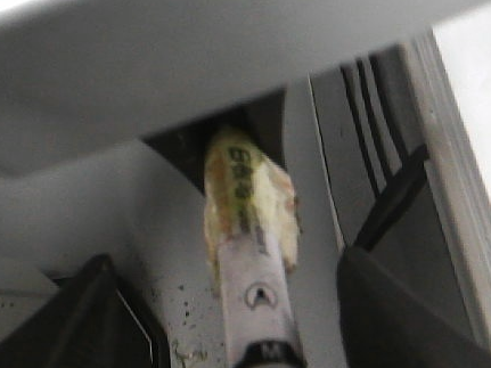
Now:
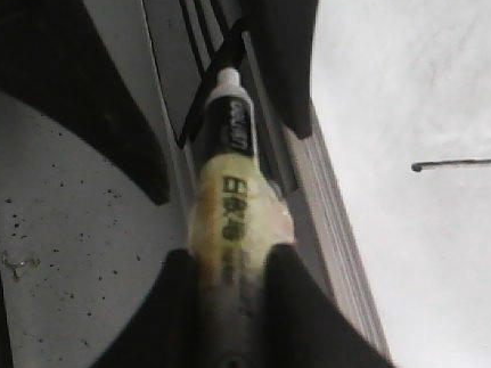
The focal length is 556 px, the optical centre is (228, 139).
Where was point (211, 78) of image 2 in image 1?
[385, 200]
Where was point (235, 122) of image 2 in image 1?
moved
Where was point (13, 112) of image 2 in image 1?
[189, 199]
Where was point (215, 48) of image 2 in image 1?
[392, 172]
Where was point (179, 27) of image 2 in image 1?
[352, 141]
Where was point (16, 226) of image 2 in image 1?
[187, 314]
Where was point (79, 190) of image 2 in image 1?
hidden
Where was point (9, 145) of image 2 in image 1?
[184, 231]
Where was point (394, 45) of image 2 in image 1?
out of view
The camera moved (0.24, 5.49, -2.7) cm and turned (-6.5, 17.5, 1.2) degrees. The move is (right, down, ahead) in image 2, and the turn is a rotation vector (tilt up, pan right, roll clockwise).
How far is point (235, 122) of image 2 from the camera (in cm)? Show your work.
Same point in image 1: it moved, so can't triangulate
Depth by eye ≈ 15.1 cm
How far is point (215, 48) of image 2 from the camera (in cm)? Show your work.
Same point in image 1: (392, 172)
Lens distortion: small
Corrected for the turn = (392, 172) rotated by (6.5, -17.5, -1.2) degrees = (217, 107)
Parallax in y = 107 - 48 = 59 px
Pixels from centre = 107 - 139 = -32 px
Depth = (focal length × move down - pixels from centre × move ahead) / parallax = (556 × 5.49 - (-32) × (-2.7)) / 59 = (3052.44 - 86.4) / 59 = 2966.04 / 59 = 50.3 cm
